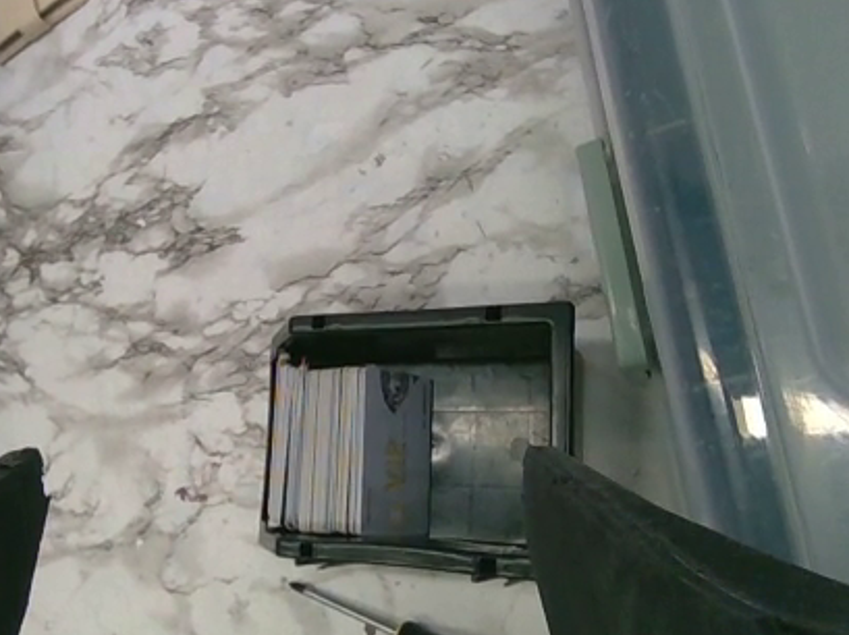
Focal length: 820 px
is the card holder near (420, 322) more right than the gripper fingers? Yes
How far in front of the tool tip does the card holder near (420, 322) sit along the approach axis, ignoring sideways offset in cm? 17.8 centimeters
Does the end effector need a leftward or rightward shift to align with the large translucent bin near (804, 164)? Right
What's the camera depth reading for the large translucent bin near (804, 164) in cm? 20.8 centimeters
